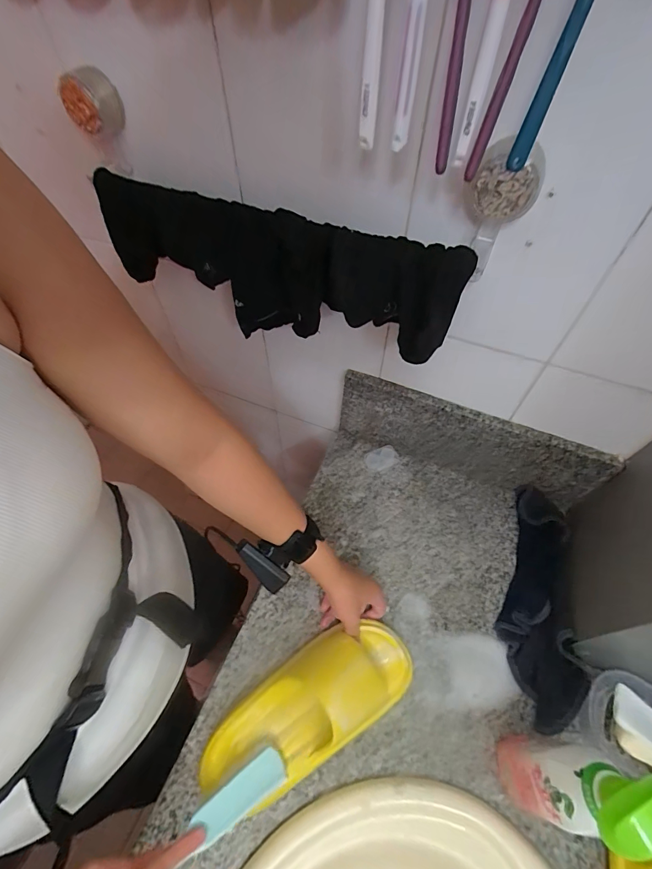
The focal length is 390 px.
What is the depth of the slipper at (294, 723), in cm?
46.1
